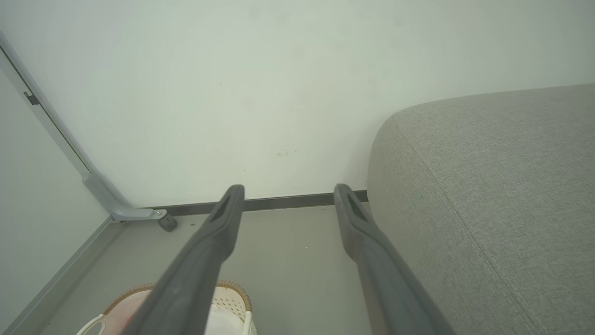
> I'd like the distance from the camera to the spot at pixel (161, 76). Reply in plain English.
Along the camera's viewing axis, the spot at pixel (161, 76) is 54cm out.
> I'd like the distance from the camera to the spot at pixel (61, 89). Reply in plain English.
Along the camera's viewing axis, the spot at pixel (61, 89) is 57cm out.
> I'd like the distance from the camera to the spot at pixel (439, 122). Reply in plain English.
Along the camera's viewing axis, the spot at pixel (439, 122) is 37cm out.
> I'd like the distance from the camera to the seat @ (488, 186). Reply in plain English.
Along the camera's viewing axis, the seat @ (488, 186) is 24cm out.
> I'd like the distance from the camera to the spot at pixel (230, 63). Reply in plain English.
Along the camera's viewing axis, the spot at pixel (230, 63) is 51cm out.
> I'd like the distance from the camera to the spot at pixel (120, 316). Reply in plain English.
Along the camera's viewing axis, the spot at pixel (120, 316) is 43cm out.
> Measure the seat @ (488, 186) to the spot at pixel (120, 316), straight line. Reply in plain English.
Straight-line distance, the seat @ (488, 186) to the spot at pixel (120, 316): 64cm.
